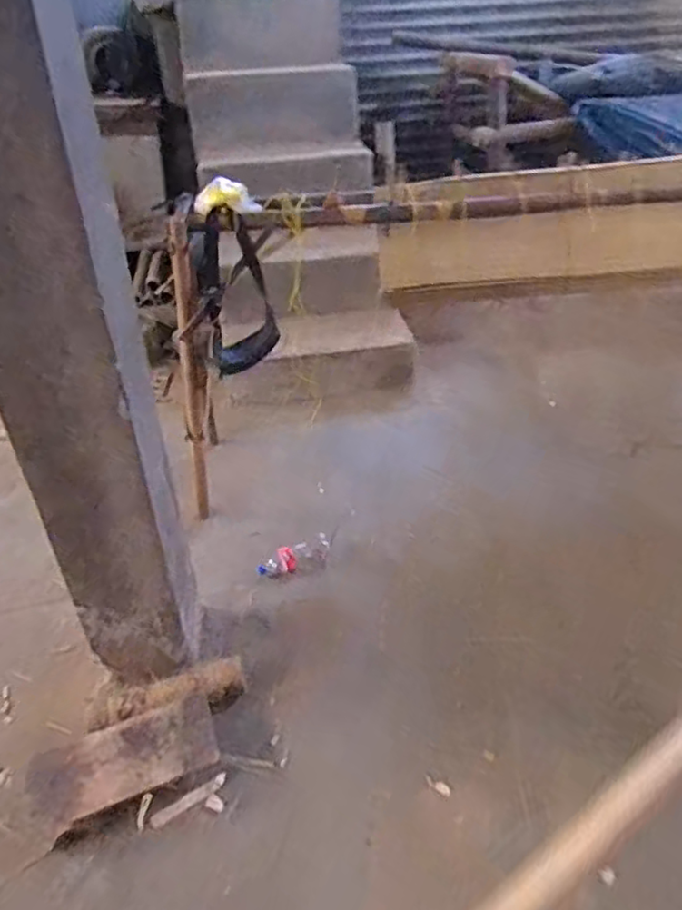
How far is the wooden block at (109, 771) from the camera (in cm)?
126.2
